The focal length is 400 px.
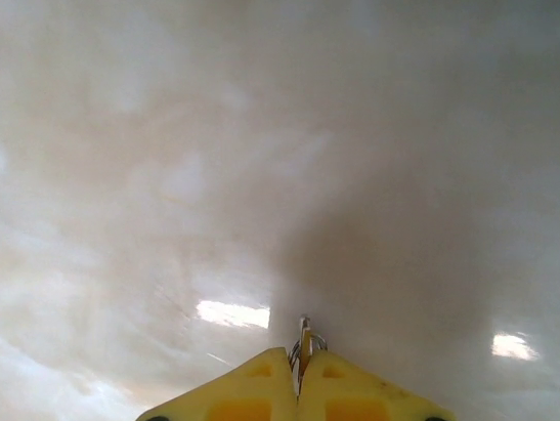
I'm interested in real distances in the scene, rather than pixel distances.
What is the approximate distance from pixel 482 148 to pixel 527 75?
0.016m

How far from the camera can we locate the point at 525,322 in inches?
3.35

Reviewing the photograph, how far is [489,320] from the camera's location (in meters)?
0.087

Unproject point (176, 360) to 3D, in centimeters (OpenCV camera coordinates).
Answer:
(-2.8, 4.1, 10.9)

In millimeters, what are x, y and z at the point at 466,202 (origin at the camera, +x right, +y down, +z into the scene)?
(40, -2, 85)

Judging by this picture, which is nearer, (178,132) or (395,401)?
(395,401)

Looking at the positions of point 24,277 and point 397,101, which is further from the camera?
point 24,277

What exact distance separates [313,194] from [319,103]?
0.066ft

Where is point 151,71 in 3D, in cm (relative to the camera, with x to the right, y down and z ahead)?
(-3.1, -3.3, 9.8)

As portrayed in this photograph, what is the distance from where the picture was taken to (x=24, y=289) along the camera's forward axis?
0.389 feet

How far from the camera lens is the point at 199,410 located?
6.6 cm

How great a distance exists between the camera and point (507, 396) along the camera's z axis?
0.089 meters

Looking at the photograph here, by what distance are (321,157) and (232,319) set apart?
4.7 centimetres

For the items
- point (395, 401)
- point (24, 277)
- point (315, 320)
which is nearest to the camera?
point (395, 401)

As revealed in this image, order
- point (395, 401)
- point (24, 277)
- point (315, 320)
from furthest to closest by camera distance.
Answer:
point (24, 277)
point (315, 320)
point (395, 401)

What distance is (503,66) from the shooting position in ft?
0.259

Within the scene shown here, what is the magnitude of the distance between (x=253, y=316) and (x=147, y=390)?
0.134 ft

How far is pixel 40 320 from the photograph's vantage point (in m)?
0.119

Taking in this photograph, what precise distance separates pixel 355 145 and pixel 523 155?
34mm

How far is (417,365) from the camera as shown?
9.3cm

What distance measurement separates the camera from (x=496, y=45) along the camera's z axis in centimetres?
7.9

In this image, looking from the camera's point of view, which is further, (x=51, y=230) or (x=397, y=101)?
(x=51, y=230)

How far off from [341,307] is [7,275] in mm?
97
